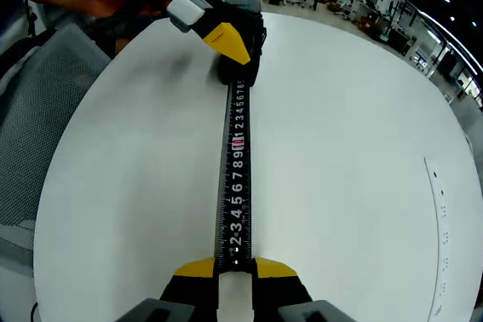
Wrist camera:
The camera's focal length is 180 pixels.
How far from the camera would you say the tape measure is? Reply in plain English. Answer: The range from the camera to the tape measure is 12.2 centimeters.
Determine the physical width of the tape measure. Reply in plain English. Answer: The tape measure has a width of 2.3 centimeters.
